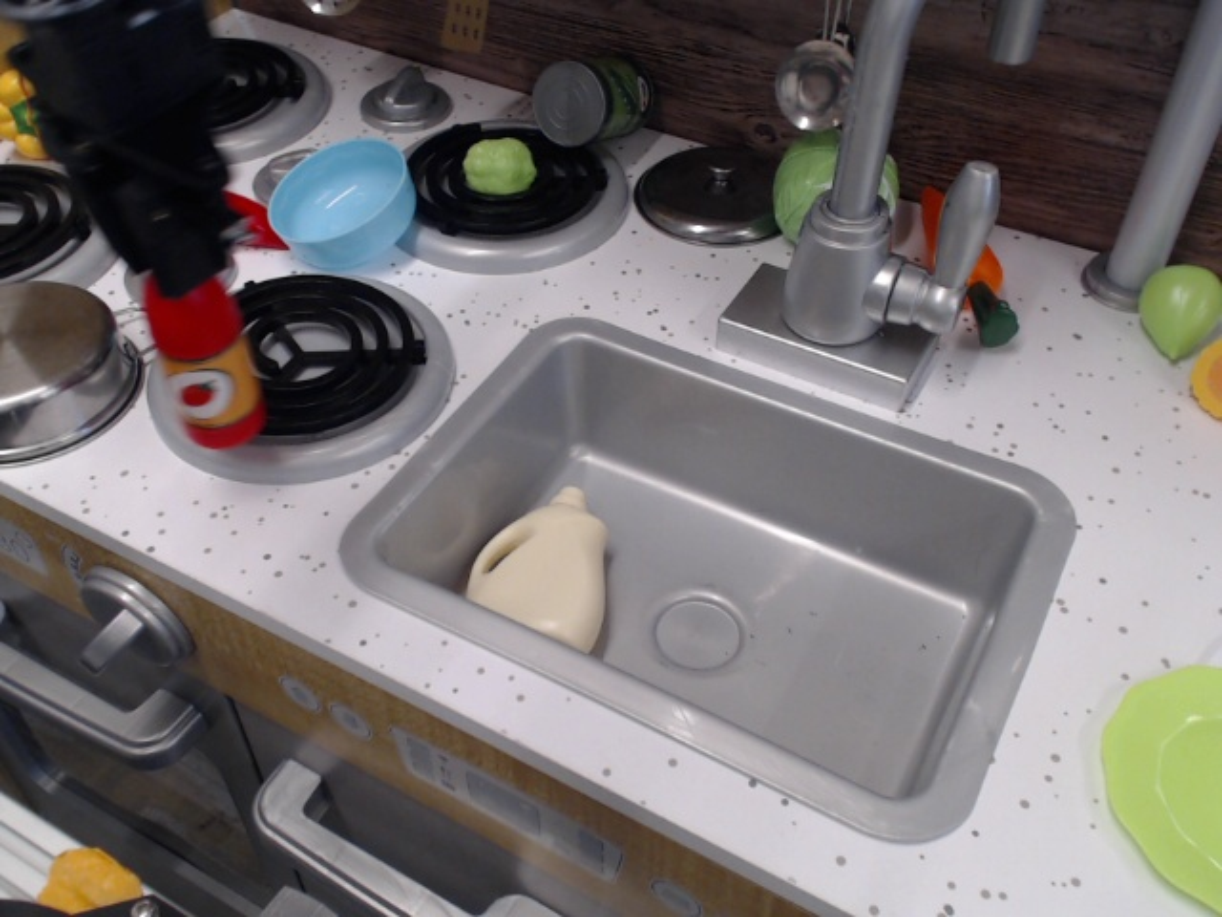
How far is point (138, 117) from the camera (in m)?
0.350
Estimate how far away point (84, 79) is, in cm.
33.1
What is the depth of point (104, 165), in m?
0.379
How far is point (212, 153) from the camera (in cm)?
34.5
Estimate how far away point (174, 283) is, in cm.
38.7
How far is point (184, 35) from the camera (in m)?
0.349
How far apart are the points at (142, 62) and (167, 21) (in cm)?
1.4
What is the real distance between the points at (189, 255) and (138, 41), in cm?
7.6
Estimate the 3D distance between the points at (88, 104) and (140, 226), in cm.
4.1
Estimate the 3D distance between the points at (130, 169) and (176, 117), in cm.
2.7
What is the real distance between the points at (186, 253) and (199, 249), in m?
0.005
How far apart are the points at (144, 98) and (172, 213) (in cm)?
3.5
